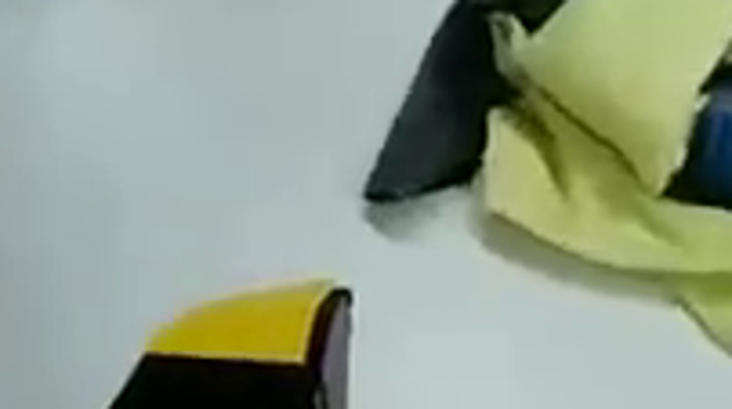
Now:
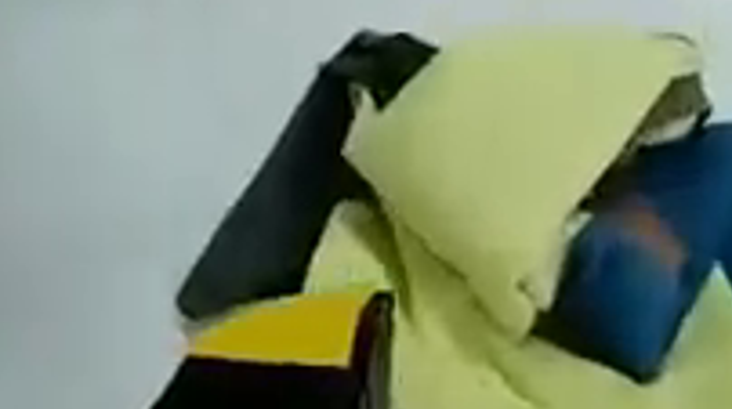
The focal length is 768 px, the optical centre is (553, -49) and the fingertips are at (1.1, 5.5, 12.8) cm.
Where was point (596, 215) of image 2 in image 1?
[712, 97]
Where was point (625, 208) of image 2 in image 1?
[728, 95]
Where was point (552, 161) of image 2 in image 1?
[678, 56]
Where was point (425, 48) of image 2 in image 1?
out of view
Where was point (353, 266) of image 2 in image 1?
[515, 154]
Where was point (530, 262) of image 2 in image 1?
[668, 132]
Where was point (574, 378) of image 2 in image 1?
[701, 220]
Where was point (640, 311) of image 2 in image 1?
out of view
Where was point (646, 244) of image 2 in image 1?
out of view
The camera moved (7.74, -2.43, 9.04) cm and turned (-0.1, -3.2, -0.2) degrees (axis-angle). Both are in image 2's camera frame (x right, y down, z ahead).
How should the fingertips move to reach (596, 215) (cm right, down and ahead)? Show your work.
In image 1: (712, 97)
Lens distortion: small
Corrected for the turn = (712, 97) rotated by (0.1, 3.2, 0.2) degrees = (757, 98)
Disparity in x = 757 - 596 = 161 px
Pixels from centre = 757 - 553 = 204 px
Depth = (focal length * move right - pixels from centre * move ahead) / disparity = (768 * 7.74 - 204 * 9.04) / 161 = (5944.32 - 1844.16) / 161 = 4100.16 / 161 = 25.5 cm
Right of the camera: about 1.5 cm
Down from the camera: about 9.2 cm
From the fingertips = (right, down, depth) - fingertips = (1.5, 9.2, 25.5) - (1.1, 5.5, 12.8) = (0.4, 3.7, 12.7) cm
Would closing now pinch that exact spot? no
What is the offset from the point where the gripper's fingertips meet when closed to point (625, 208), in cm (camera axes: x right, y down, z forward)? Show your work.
In image 1: (728, 95)
Lens distortion: small
Corrected for the turn = (728, 95) rotated by (0.1, 3.2, 0.2) degrees = (773, 96)
Disparity in x = 773 - 625 = 148 px
Pixels from centre = 773 - 553 = 220 px
Depth = (focal length * move right - pixels from centre * move ahead) / disparity = (768 * 7.74 - 220 * 9.04) / 148 = (5944.32 - 1988.8) / 148 = 3955.52 / 148 = 26.7 cm
Right of the camera: about 2.6 cm
Down from the camera: about 9.3 cm
From the fingertips = (right, down, depth) - fingertips = (2.6, 9.3, 26.7) - (1.1, 5.5, 12.8) = (1.5, 3.8, 13.9) cm
Would closing now pinch that exact spot? no
